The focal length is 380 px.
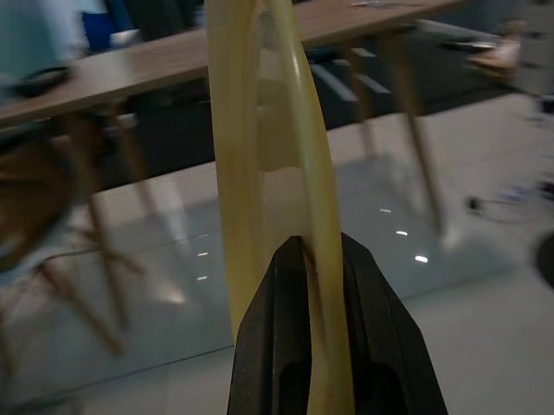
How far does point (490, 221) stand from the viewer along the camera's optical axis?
43.85 inches

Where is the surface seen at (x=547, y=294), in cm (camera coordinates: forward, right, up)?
(89.1, 63.5, -20.4)

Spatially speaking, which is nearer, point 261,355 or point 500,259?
point 261,355

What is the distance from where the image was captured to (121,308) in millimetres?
1066

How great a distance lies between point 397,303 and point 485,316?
3.109 feet

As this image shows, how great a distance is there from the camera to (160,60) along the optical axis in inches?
35.66

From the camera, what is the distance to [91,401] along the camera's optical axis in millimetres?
919

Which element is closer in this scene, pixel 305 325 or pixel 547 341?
pixel 305 325

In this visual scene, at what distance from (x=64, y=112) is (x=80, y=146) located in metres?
0.100

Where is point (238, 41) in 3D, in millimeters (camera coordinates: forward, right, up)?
(150, -16, 68)

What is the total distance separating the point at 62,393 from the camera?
95.5 centimetres

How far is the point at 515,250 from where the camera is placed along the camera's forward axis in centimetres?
100.6

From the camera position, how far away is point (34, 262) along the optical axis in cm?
82.8

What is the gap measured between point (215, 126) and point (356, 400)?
146 mm

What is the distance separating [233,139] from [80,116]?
81.4 centimetres

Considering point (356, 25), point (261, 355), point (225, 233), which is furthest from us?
point (356, 25)

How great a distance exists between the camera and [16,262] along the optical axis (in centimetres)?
81.7

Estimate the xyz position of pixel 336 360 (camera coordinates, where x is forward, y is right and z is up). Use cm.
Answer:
(7.2, 1.1, -2.9)

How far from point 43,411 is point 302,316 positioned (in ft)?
3.653

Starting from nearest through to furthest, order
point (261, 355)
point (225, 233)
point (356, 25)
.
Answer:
point (261, 355) → point (225, 233) → point (356, 25)

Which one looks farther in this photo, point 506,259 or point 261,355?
point 506,259

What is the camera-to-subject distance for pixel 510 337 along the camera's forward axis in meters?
0.830

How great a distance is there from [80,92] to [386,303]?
90.8cm
